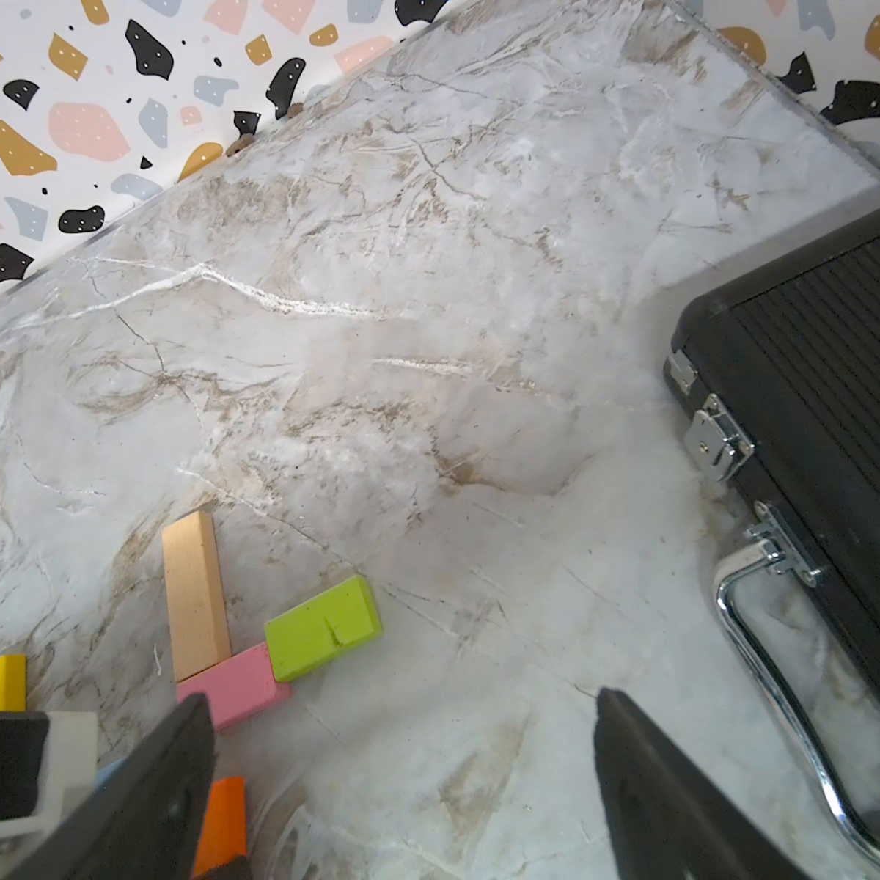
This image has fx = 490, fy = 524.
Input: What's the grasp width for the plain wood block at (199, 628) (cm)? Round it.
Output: around 3 cm
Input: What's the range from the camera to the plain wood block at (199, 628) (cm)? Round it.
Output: around 29 cm
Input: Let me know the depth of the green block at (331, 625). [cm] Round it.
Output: around 26 cm
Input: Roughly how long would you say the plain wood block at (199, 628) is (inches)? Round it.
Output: around 3 in
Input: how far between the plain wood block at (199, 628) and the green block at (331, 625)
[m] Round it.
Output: around 0.08 m
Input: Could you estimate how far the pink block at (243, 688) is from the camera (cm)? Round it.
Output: around 27 cm
